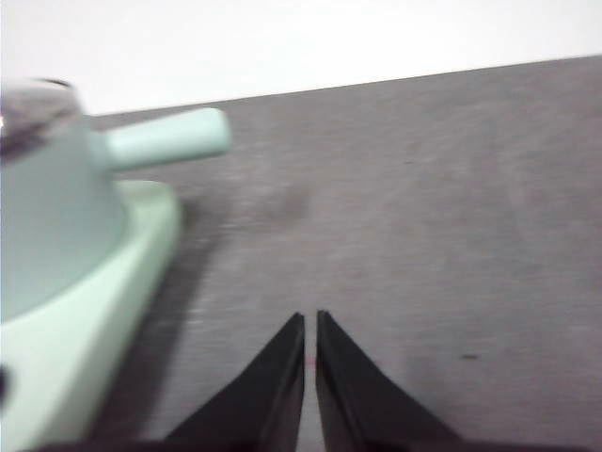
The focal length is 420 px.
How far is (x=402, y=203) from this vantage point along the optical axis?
378mm

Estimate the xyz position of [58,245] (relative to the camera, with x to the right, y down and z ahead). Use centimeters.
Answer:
(-14.0, 1.2, 23.9)

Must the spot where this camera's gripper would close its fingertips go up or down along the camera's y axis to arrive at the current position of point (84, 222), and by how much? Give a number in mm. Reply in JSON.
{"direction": "up", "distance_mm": 31}

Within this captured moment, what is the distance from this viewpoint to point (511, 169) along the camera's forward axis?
0.399 m

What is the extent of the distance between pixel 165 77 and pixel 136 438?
59.4cm

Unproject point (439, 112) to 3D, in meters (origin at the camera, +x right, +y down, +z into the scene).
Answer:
(0.165, -0.141, 0.535)

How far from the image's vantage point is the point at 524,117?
19.31 inches

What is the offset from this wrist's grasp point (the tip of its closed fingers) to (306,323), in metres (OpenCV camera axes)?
(-0.003, 0.035, 0.155)

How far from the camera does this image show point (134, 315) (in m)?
0.260

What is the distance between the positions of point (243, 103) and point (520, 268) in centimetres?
50.8

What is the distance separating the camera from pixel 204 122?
27.3cm

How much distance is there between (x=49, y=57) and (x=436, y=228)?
67.2cm

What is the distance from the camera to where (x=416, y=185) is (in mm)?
402

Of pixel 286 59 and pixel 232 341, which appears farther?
pixel 286 59

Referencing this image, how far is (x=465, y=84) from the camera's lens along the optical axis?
0.609 m

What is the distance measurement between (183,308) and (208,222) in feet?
0.360

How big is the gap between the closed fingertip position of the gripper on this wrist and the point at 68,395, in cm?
14.2

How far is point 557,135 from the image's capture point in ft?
1.458

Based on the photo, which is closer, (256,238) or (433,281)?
(433,281)

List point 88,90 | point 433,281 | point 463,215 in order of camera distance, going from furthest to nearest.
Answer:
point 88,90 > point 463,215 > point 433,281

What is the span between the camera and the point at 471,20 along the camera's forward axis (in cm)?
62.1

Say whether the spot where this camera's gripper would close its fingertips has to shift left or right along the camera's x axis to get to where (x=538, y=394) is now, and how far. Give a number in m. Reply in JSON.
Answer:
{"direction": "right", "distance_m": 0.116}

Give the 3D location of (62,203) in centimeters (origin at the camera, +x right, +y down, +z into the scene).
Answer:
(-13.7, -1.2, 23.7)

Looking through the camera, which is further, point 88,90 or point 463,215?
point 88,90

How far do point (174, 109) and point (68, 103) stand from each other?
1.560 ft

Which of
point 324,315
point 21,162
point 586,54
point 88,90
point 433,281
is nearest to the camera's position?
point 324,315

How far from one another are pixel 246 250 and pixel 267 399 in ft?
0.916
